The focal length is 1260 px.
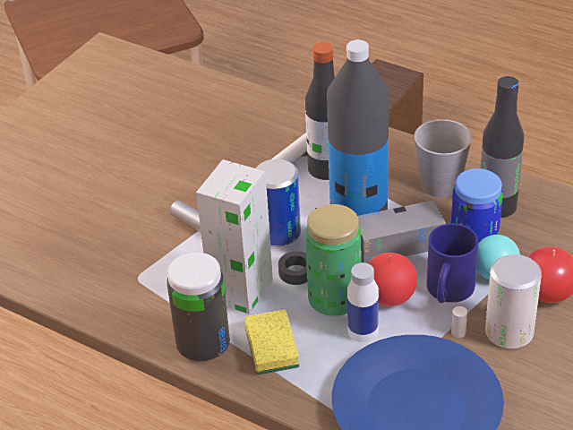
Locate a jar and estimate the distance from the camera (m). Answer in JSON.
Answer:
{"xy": [198, 306], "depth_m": 1.639}

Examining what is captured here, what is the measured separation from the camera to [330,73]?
1879 mm

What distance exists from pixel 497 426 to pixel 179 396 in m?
1.415

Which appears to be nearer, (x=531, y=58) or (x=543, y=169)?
(x=543, y=169)

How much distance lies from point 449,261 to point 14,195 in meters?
0.717

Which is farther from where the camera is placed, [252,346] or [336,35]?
[336,35]

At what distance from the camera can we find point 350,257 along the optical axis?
5.566ft

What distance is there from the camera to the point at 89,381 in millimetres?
2940

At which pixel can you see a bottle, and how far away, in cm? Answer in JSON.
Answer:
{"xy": [505, 143], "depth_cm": 181.5}

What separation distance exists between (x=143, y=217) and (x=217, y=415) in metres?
1.010

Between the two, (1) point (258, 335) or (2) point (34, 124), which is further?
(2) point (34, 124)

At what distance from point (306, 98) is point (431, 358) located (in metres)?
0.466

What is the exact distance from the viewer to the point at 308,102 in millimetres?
1911

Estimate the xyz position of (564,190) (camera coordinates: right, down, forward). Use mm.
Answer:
(432, -38, 1949)

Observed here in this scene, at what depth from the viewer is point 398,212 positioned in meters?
1.851

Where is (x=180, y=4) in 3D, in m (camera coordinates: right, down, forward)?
(-0.278, -0.551, 3.294)

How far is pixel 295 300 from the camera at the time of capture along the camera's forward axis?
1796 millimetres

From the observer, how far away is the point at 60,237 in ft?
6.293

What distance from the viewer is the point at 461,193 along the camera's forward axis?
178.8cm
